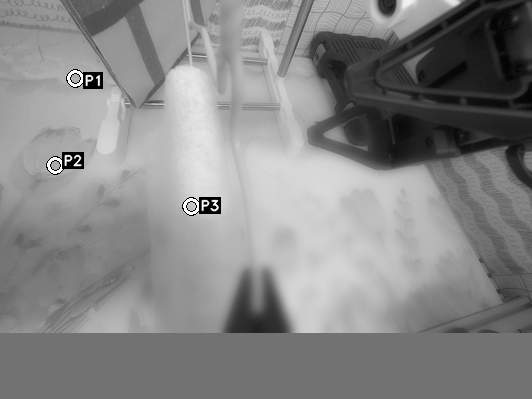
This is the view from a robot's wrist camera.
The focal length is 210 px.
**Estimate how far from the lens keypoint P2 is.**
353 mm.

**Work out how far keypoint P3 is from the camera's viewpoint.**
158 mm.

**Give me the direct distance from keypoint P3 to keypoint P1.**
513 mm.

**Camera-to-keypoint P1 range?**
442 mm.

